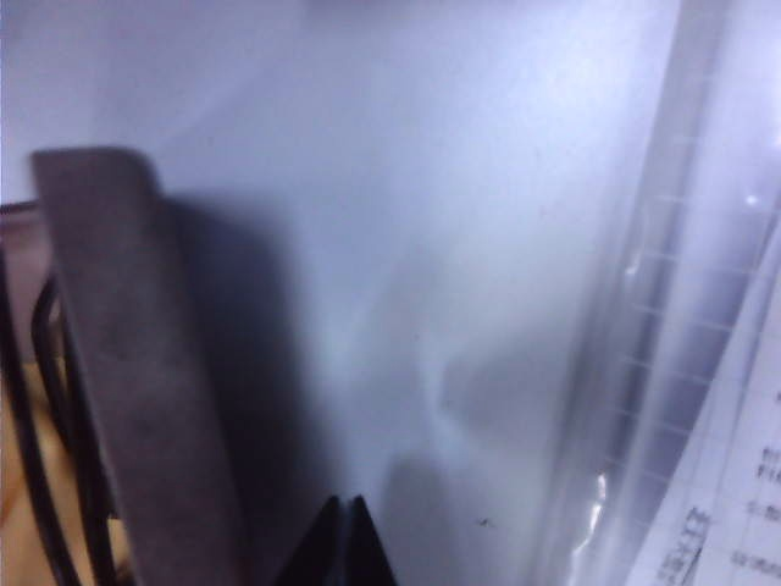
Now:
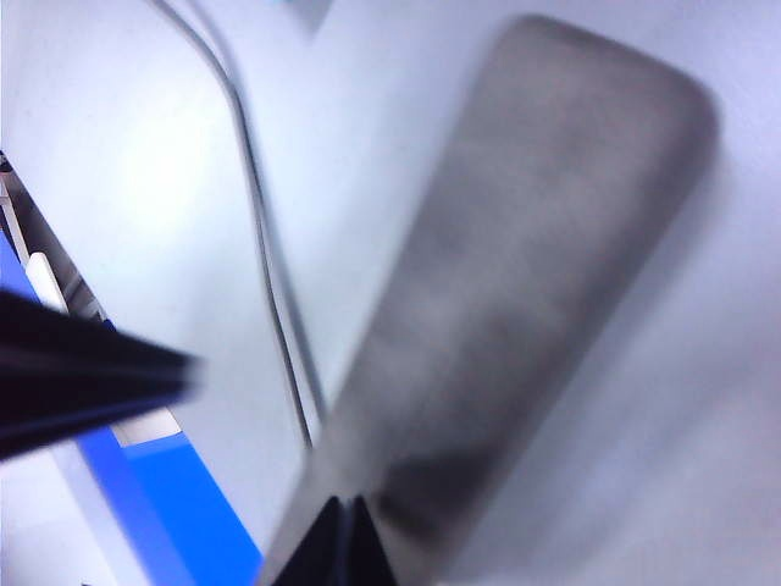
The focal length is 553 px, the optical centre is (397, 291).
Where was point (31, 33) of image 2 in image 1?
out of view
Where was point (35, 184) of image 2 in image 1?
out of view
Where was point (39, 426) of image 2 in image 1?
on the gripper
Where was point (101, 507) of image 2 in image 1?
out of view
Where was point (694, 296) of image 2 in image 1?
[326, 329]
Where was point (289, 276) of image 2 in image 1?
out of view
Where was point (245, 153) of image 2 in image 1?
out of view
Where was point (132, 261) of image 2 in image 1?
out of view
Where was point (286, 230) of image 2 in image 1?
out of view
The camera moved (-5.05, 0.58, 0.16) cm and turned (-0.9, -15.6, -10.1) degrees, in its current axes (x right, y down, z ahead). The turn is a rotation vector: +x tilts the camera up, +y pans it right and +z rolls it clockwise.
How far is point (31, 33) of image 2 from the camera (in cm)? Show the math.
Match in image 1: out of view, so can't triangulate
Estimated depth ≈ 30.3 cm
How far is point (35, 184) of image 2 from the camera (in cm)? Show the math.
Match in image 1: out of view, so can't triangulate
Estimated depth ≈ 31.5 cm
